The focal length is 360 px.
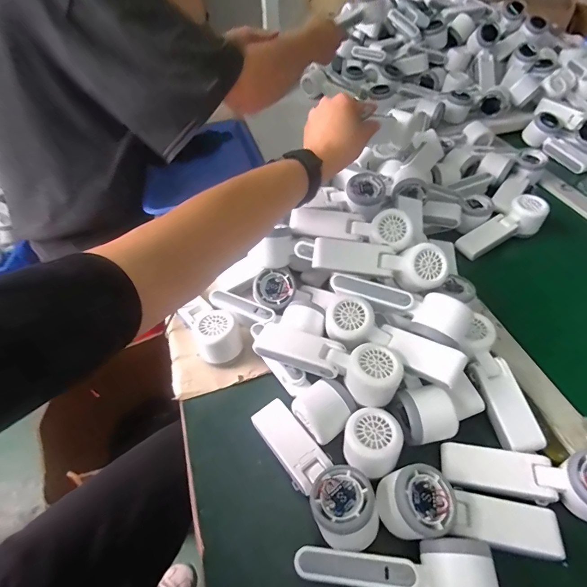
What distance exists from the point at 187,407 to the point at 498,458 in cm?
35.5

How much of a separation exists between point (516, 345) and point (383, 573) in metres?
0.34

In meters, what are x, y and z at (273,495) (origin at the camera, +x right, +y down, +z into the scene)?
(-0.021, 0.215, 0.380)

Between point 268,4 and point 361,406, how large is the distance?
4.182 feet

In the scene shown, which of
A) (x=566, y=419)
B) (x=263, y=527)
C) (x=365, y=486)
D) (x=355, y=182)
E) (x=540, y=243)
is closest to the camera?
(x=365, y=486)

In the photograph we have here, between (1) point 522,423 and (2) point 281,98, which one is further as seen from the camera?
(2) point 281,98

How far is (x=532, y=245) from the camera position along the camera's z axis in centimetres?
62.0

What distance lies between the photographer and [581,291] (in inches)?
22.26

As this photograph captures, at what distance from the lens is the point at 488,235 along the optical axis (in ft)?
1.98

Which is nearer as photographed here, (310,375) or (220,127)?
(310,375)

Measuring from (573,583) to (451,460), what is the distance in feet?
0.46

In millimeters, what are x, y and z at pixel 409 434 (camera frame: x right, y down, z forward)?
(123, 149, 380)

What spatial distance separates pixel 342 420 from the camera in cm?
38.4

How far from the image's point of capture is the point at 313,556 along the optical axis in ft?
1.01

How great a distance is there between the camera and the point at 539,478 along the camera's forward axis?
0.36m

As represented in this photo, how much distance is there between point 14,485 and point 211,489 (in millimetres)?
1181

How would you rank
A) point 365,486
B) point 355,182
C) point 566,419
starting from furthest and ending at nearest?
point 355,182
point 566,419
point 365,486

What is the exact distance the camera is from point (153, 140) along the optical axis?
0.60 metres

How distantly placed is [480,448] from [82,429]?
1.03 metres

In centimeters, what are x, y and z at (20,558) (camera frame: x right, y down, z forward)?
(-34.6, 33.7, 45.4)

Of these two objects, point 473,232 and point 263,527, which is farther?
point 473,232

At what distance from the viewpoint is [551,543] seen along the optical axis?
32.4cm

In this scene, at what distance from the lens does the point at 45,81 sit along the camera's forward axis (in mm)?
515
